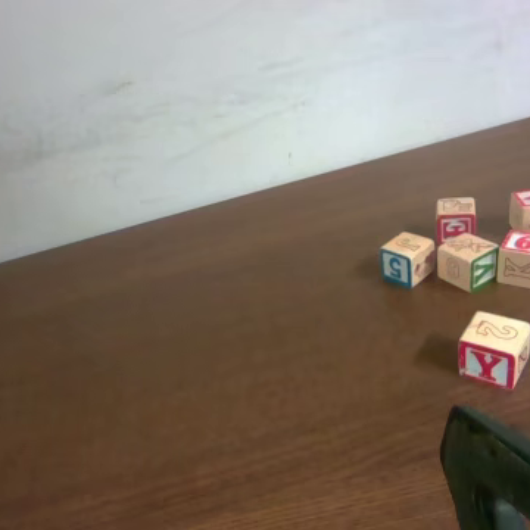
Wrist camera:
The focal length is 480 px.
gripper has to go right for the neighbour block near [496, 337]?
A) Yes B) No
A
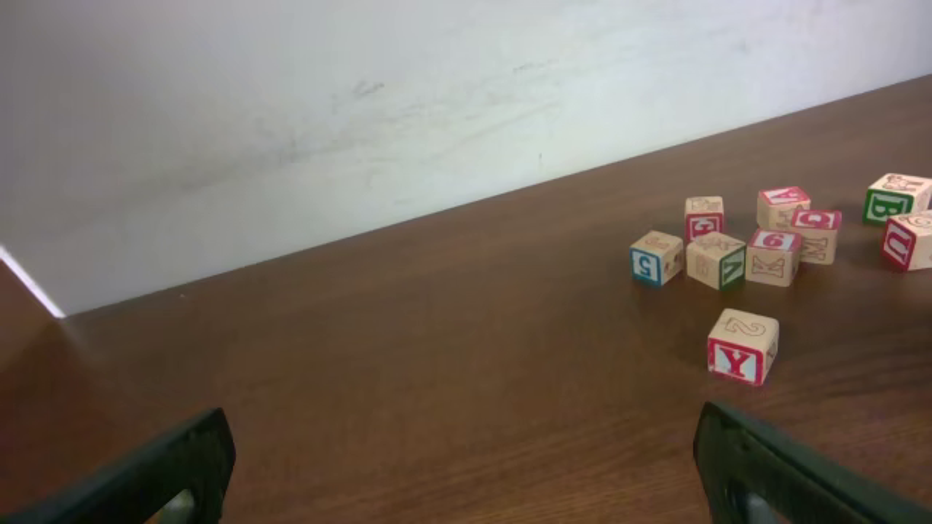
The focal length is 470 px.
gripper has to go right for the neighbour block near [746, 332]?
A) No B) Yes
B
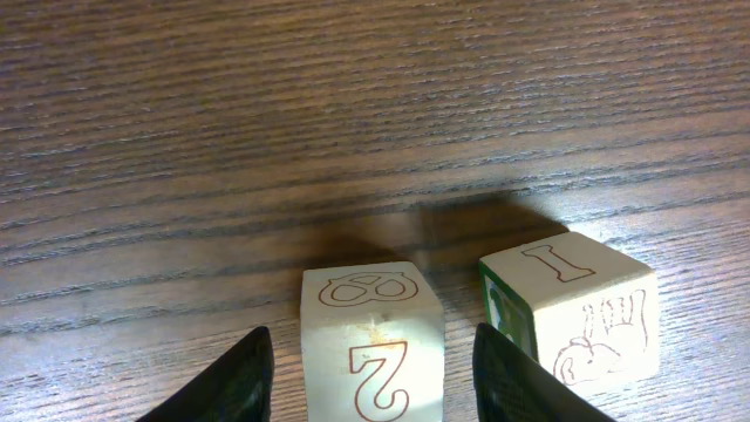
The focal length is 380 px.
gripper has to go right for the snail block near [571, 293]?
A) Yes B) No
A
